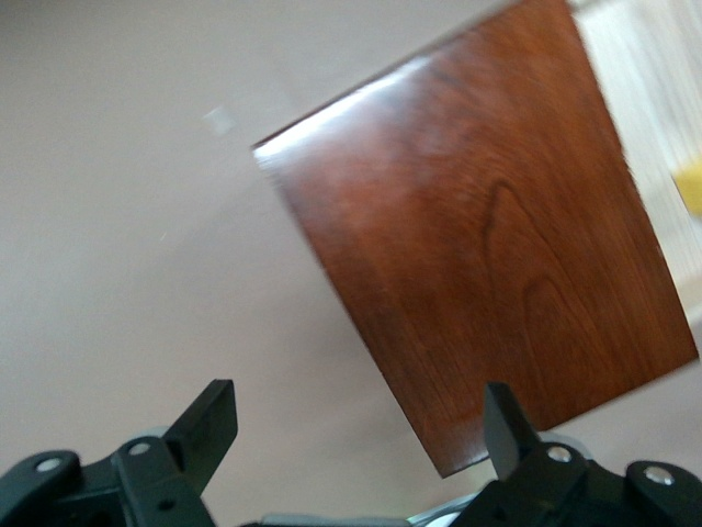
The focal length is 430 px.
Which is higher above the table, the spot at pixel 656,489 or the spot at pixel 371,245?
The spot at pixel 656,489
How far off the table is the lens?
54.6 centimeters
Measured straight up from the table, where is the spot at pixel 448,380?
20.5 centimeters
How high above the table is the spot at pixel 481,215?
20.6 centimeters
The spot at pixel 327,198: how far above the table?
20.6 centimeters
